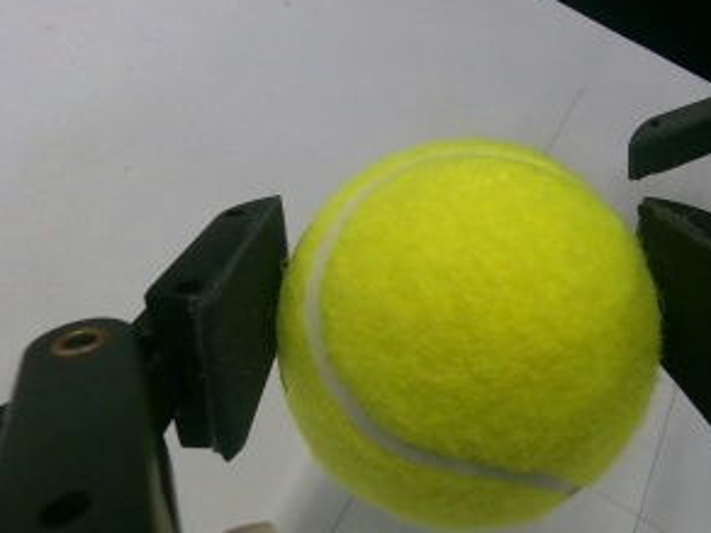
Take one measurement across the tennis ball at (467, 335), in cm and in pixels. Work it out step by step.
Physical size: about 5.3 cm
Opposite edges: (331, 472), (599, 203)
Apparent size = sqrt((599 - 331)^2 + (472 - 203)^2) = 380 px
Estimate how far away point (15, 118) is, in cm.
20.2
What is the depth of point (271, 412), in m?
0.176
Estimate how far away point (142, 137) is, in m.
0.211
